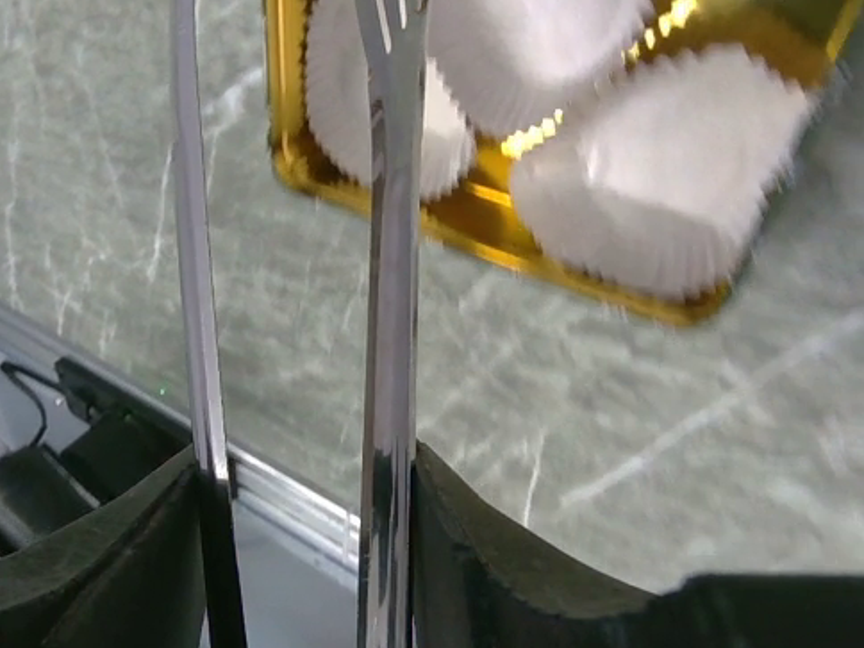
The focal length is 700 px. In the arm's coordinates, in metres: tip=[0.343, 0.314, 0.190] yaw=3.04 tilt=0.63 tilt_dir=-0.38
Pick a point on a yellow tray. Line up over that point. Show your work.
Yellow tray: pixel (798, 27)
Where the gripper would land: (583, 179)
Gap right in the picture ≈ 0.048 m
Gap up in the picture ≈ 0.061 m
Picture right, in the arm's axes = (cos(yaw), sin(yaw)) = (cos(3.04), sin(3.04)) = (-0.995, 0.101)
Picture up, in the arm's axes = (-sin(yaw), cos(yaw)) = (-0.101, -0.995)
Move = gap right · picture right + gap up · picture up = 0.048 · (-0.995, 0.101) + 0.061 · (-0.101, -0.995) = (-0.054, -0.056) m
New position = tip + move = (0.343, 0.314) + (-0.054, -0.056) = (0.289, 0.258) m
Length of the move = √((-0.054)² + (-0.056)²) = 0.078 m
Lined up to begin with (within 0.02 m)? 0.078 ≥ 0.02, so no
